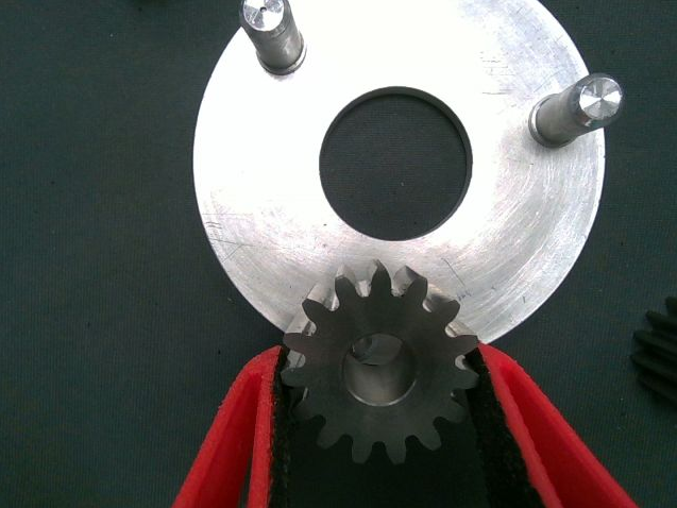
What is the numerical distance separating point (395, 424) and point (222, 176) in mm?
99

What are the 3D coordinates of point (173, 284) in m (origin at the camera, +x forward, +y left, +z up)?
(0.151, 0.061, -0.011)

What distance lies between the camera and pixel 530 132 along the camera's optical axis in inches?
5.33

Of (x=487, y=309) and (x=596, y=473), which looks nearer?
(x=596, y=473)

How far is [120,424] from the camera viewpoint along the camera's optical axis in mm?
155

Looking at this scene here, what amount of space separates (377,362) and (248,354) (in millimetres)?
69

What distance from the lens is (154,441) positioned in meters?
0.15

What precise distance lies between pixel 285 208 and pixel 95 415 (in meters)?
0.11

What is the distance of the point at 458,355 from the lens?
8.5 cm

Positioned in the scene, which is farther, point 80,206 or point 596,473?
point 80,206

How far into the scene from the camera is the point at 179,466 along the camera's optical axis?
15.4 centimetres

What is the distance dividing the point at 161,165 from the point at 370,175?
7.5cm

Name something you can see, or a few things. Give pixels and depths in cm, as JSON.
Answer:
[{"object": "gear", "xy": [379, 366], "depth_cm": 9.6}, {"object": "disc", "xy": [252, 212], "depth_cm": 14.3}]

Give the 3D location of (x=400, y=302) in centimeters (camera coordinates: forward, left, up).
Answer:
(8.3, -1.2, -1.0)

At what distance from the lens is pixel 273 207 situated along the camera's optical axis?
0.467 ft

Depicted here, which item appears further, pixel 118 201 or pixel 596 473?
pixel 118 201

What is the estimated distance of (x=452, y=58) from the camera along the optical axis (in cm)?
13.6

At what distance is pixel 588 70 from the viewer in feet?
0.46
